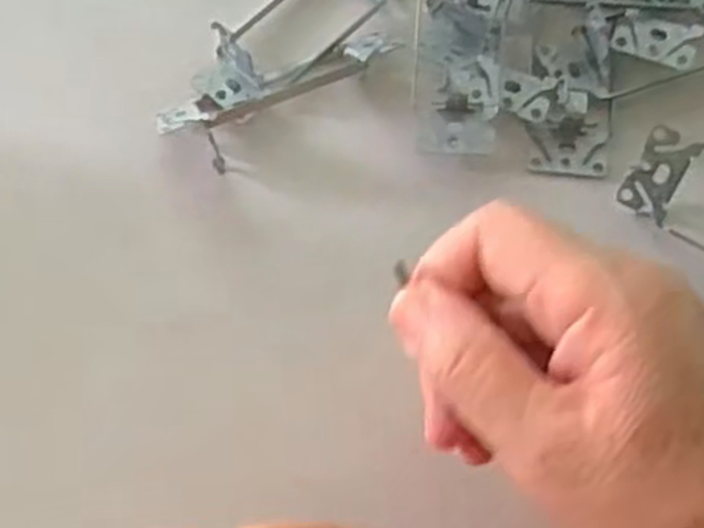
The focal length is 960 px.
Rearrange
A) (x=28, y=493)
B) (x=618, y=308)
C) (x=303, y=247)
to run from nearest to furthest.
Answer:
1. (x=618, y=308)
2. (x=28, y=493)
3. (x=303, y=247)

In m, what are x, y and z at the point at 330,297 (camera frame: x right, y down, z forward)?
(-0.008, 0.013, 0.369)

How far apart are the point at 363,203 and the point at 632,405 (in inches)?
6.22

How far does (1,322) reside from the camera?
36.9 cm

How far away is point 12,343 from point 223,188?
0.105 meters

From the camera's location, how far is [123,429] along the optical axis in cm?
35.5

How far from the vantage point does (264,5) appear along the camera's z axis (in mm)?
420

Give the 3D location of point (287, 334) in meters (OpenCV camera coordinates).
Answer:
(-0.025, 0.027, 0.366)

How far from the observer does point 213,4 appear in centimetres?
41.9

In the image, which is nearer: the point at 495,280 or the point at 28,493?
the point at 495,280

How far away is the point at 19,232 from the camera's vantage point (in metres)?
0.384

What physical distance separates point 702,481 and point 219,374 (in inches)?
7.10

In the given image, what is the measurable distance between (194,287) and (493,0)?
0.568 feet

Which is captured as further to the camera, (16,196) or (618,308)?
(16,196)

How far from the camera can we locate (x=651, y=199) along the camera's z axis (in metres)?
0.366

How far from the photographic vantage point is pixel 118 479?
0.348 m

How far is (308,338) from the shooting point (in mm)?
364

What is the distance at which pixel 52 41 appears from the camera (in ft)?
1.349

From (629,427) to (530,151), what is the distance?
168 mm

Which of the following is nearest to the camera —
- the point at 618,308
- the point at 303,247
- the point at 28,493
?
the point at 618,308

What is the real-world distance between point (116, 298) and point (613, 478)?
0.680ft

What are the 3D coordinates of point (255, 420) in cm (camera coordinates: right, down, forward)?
(-3.6, 5.9, 35.5)
